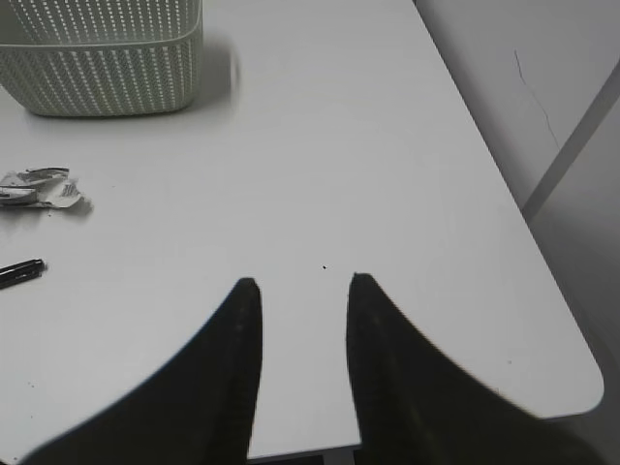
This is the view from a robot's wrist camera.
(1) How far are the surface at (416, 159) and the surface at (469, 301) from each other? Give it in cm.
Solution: 15.6 cm
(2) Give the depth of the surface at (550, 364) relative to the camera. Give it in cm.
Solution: 35.0 cm
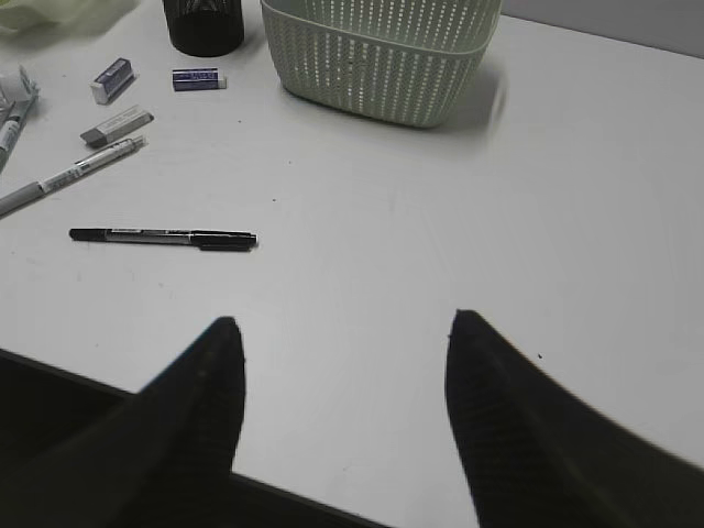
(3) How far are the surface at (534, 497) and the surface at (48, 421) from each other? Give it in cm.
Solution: 36.0 cm
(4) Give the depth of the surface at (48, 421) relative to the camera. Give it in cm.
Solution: 34.8 cm
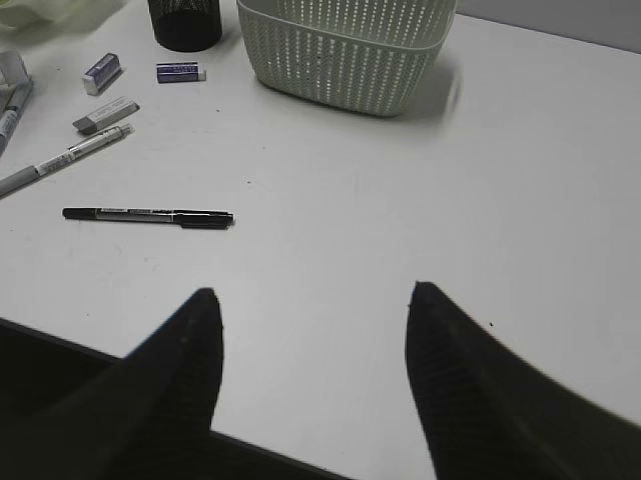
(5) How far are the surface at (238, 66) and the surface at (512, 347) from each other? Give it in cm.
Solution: 39.6 cm
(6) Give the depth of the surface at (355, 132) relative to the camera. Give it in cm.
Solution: 49.4 cm
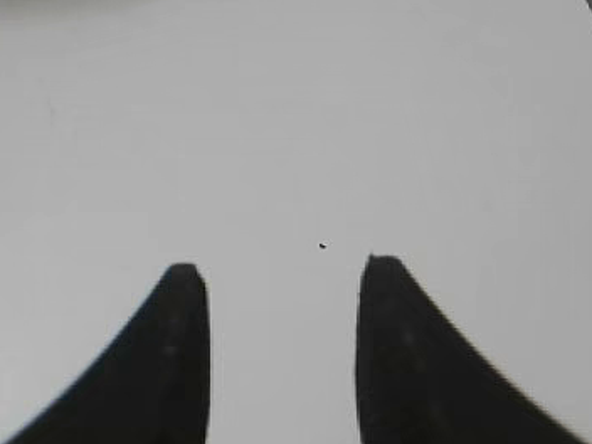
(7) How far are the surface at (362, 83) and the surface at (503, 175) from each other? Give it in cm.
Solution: 9.2 cm
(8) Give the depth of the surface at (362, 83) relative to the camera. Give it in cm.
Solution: 44.9 cm
